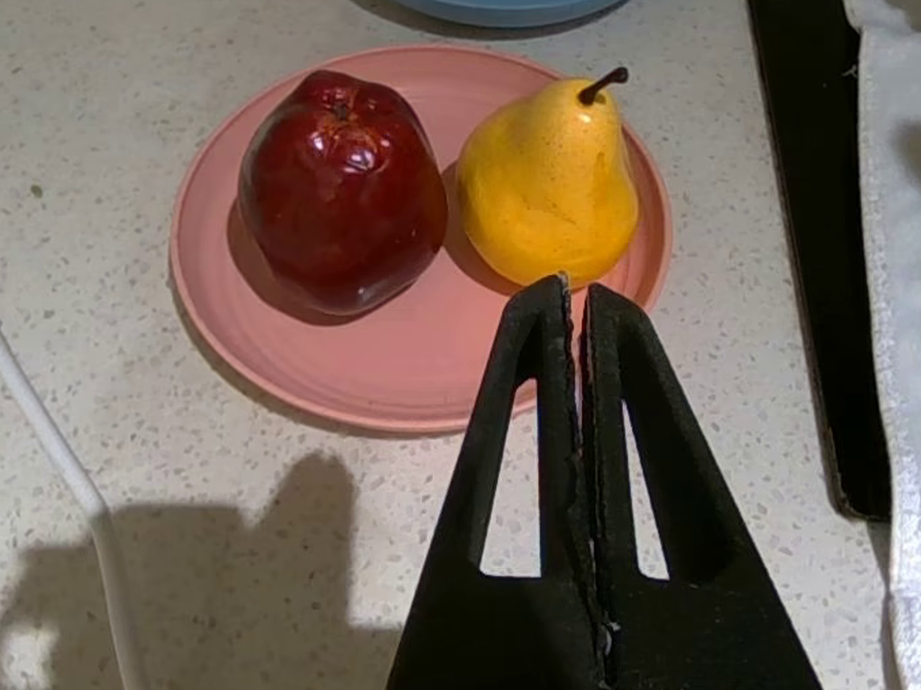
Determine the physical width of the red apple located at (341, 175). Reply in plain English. Around 69 mm, I'd say.
